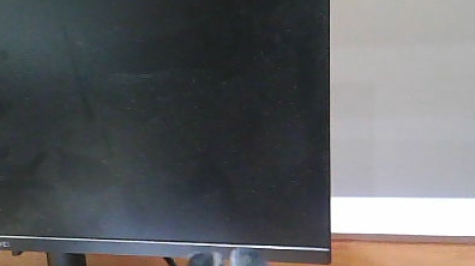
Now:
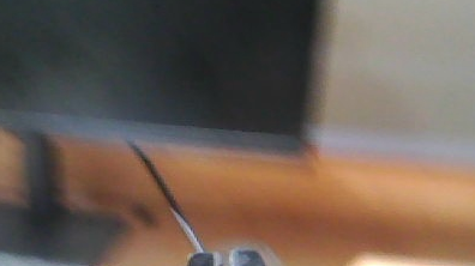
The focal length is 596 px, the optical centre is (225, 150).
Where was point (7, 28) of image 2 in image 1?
[34, 157]
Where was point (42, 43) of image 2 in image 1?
[68, 170]
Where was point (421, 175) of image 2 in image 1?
[453, 255]
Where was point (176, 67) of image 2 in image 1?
[198, 183]
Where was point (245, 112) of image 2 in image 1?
[268, 221]
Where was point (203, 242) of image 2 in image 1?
out of view
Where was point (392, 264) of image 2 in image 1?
out of view
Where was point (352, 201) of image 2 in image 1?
out of view
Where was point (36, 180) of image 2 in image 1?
out of view
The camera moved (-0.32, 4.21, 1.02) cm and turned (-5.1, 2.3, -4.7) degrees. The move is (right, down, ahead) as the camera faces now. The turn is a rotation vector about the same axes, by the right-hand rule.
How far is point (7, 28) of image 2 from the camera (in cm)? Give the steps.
Match in image 1: (34, 157)
Lens distortion: small
Without the rotation = (34, 157) rotated by (5.1, -2.3, 4.7) degrees = (9, 87)
Shift in y = 87 − 28 = 59 px
Pixels from centre = 87 − 150 = -63 px
Depth = (focal length × move down − pixels from centre × move ahead) / shift = (596 × 4.21 − (-63) × 1.02) / 59 = (2509.16 − (-64.26)) / 59 = 2573.42 / 59 = 43.6 cm
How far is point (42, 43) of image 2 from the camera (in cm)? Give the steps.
Match in image 1: (68, 170)
Lens distortion: small
Without the rotation = (68, 170) rotated by (5.1, -2.3, 4.7) degrees = (43, 103)
Shift in y = 103 − 43 = 60 px
Pixels from centre = 103 − 150 = -47 px
Depth = (focal length × move down − pixels from centre × move ahead) / shift = (596 × 4.21 − (-47) × 1.02) / 60 = (2509.16 − (-47.94)) / 60 = 2557.1 / 60 = 42.6 cm
